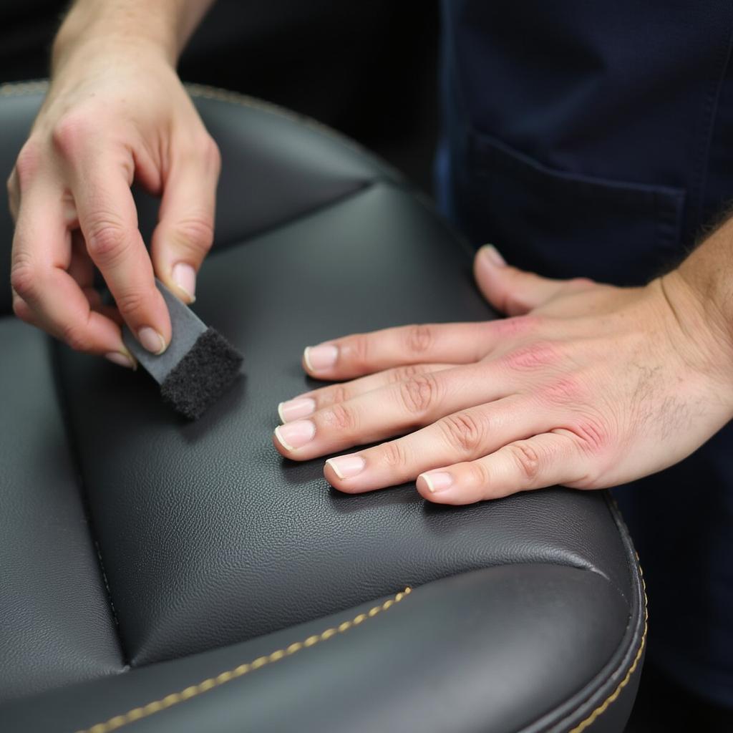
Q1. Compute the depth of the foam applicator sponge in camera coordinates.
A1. 51.0 cm.

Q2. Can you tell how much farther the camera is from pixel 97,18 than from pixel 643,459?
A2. 9.4 cm.

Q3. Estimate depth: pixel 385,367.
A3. 53.3 cm.

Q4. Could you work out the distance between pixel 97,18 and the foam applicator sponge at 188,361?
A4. 19.6 cm.

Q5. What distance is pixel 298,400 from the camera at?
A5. 51.1 cm.

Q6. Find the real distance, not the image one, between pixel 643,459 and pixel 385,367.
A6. 11.2 cm.

